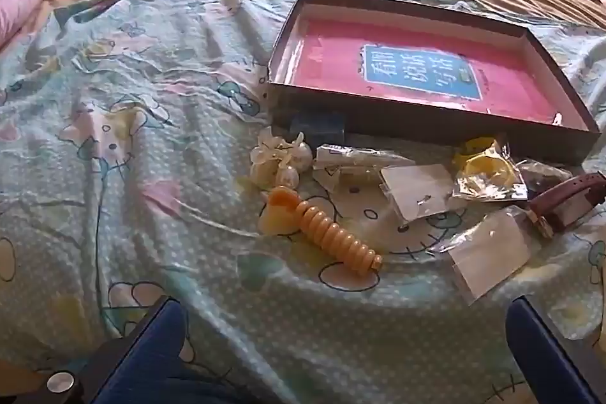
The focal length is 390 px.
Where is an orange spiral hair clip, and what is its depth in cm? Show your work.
Position in the image: (316, 226)
Edges: (270, 191), (375, 270)
Apparent size = √((375 - 270)² + (270 - 191)²) = 131 px
True size ≈ 8.0 cm
Distance = focal length × true size / apparent size = 390 × 8.0 / 131 = 23.8 cm
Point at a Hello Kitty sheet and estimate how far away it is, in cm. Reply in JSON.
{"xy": [96, 194], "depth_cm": 24.9}
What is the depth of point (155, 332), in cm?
9.1
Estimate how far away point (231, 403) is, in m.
0.191
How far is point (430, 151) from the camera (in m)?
0.318
